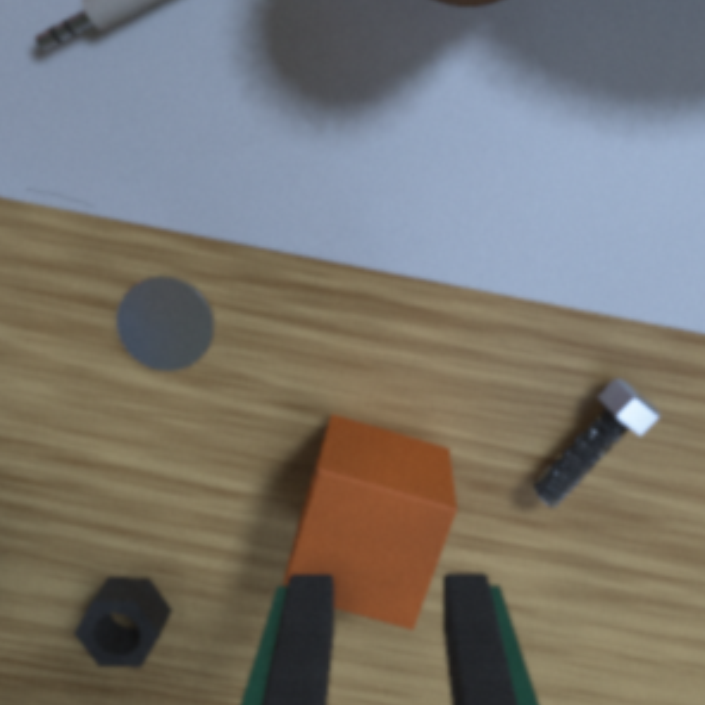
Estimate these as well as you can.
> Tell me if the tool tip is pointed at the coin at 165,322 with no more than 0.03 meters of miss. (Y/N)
N
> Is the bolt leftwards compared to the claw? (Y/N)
N
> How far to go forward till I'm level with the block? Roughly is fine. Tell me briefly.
Measured along the approach axis, the fingertips are short of the block by 0.04 meters.
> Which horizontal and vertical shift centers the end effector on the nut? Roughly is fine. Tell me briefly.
You point straight at the nut after moving 0.07 meters left and 0.06 meters down.
